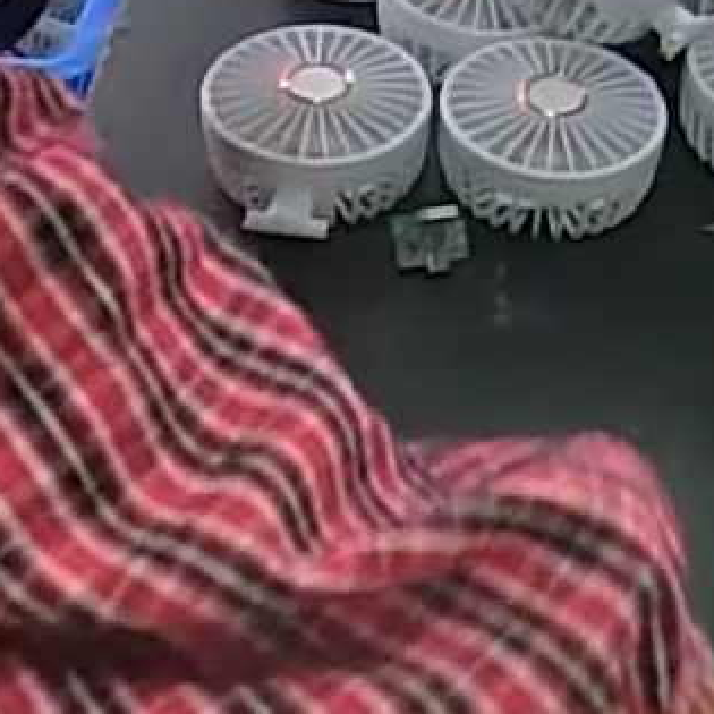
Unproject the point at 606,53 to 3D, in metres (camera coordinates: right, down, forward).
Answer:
(0.102, -0.124, 0.569)

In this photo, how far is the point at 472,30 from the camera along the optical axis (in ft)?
1.95

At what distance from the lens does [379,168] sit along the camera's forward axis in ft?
1.78

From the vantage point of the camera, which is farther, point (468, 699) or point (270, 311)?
point (270, 311)

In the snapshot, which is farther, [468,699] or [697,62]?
[697,62]

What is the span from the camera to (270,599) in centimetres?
20.4

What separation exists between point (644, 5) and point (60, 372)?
1.351ft

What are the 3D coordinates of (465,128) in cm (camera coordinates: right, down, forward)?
(4.3, -9.0, 55.3)

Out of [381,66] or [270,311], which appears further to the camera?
[381,66]

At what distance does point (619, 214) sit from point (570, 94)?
51 millimetres

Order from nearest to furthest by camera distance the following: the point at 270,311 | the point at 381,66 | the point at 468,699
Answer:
1. the point at 468,699
2. the point at 270,311
3. the point at 381,66

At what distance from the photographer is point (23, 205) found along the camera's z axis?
0.21 meters

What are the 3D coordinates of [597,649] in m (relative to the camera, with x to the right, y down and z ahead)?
(0.035, 0.042, 0.209)

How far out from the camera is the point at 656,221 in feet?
1.87

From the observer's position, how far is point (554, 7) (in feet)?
1.87

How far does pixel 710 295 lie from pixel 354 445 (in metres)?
0.34

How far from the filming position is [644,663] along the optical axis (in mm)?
223

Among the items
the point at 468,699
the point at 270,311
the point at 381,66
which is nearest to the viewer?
the point at 468,699

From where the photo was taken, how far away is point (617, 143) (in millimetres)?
540

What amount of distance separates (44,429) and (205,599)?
0.112 feet

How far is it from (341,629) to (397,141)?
33.7 centimetres

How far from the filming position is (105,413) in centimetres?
21.3

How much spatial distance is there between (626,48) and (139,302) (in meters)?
0.41
